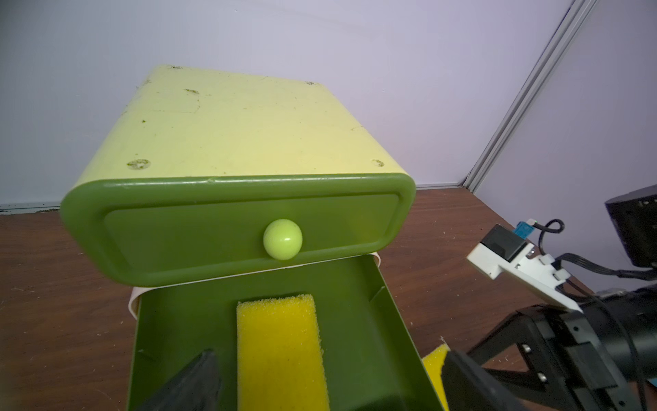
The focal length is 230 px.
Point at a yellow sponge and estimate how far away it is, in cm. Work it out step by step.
Pixel: (281, 381)
Edges: (237, 353), (322, 352)
Size in pixels = √((322 − 237)² + (353 − 352)²) = 85 px
Real size ≈ 6.5 cm
Distance = focal length × real size / size in pixels = 230 × 6.5 / 85 = 17.6 cm
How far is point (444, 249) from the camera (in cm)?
47.5
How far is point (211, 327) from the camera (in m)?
0.189
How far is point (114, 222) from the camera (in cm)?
11.1
